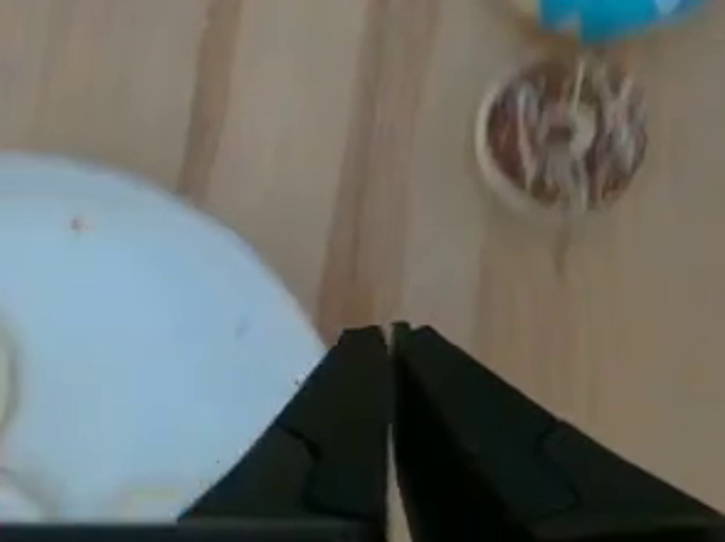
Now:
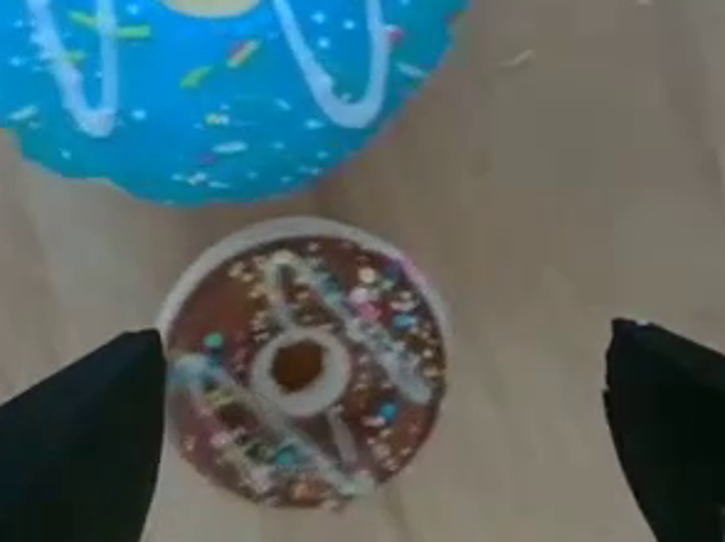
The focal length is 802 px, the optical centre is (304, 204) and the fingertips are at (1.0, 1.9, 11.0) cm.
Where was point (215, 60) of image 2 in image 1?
out of view
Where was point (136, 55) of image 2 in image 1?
out of view
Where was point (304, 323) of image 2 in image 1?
[584, 100]
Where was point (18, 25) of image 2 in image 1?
out of view
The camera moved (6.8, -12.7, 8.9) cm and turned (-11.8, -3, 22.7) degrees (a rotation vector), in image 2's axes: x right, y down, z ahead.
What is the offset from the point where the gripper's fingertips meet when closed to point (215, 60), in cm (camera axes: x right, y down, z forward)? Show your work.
Match in image 1: out of view, so can't triangulate
Estimated depth ≈ 11.0 cm
Right of the camera = (x − centre x) × depth ÷ focal length = (215 − 304) × 11.0 ÷ 802 = -1.2 cm
Down from the camera = (y − centre y) × depth ÷ focal length = (60 − 204) × 11.0 ÷ 802 = -2.0 cm
Offset = (right, down, depth) − fingertips = (-1.2, -2.0, 11.0) − (1.0, 1.9, 11.0) = (-2.2, -3.9, 0.0) cm
Would the fingertips close on that exact spot? no
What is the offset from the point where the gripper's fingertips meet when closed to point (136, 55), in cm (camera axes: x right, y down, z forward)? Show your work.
Match in image 1: out of view, so can't triangulate
Estimated depth ≈ 11.0 cm
Right of the camera = (x − centre x) × depth ÷ focal length = (136 − 304) × 11.0 ÷ 802 = -2.3 cm
Down from the camera = (y − centre y) × depth ÷ focal length = (55 − 204) × 11.0 ÷ 802 = -2.0 cm
Offset = (right, down, depth) − fingertips = (-2.3, -2.0, 11.0) − (1.0, 1.9, 11.0) = (-3.3, -3.9, 0.0) cm
Would the fingertips close on that exact spot? no
